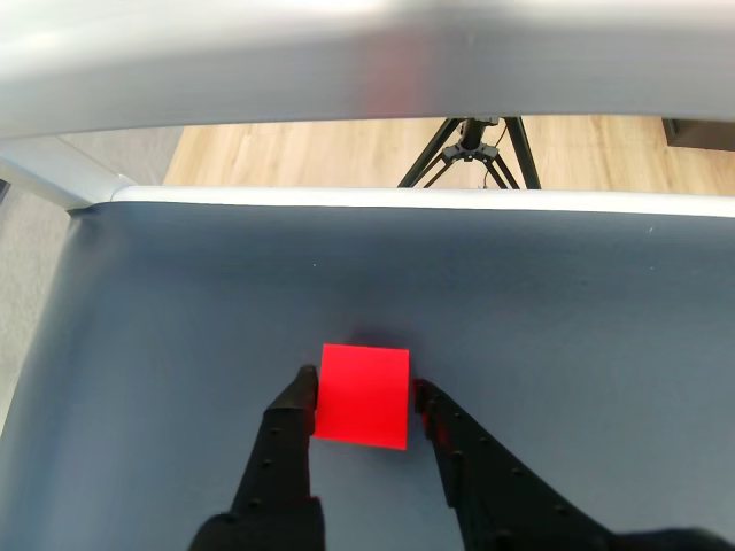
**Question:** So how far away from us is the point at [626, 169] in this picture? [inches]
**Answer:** 33.2 inches

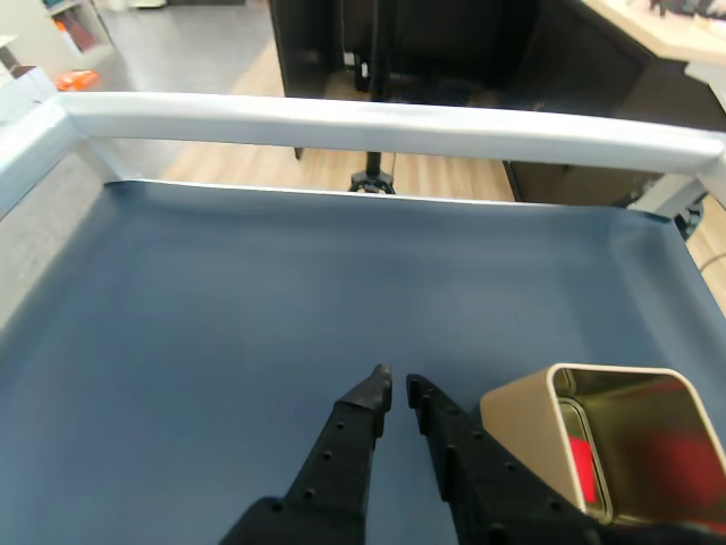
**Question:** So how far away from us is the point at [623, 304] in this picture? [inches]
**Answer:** 8.7 inches

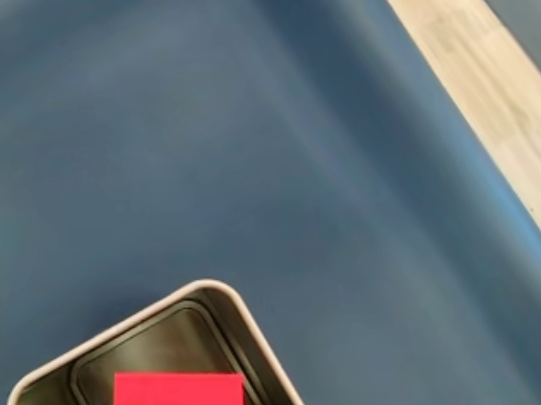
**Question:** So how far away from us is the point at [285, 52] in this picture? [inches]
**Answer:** 8.3 inches

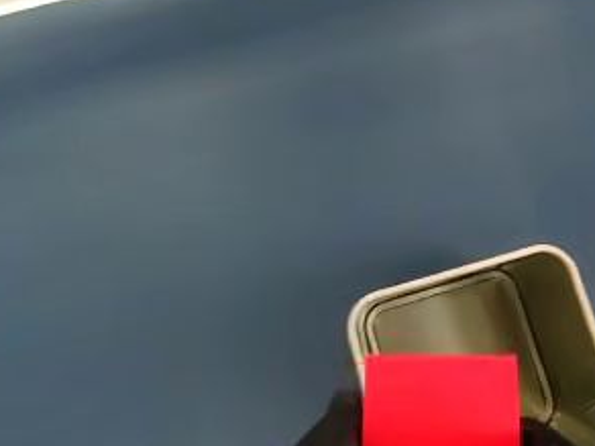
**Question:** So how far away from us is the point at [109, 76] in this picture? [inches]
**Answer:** 9.5 inches

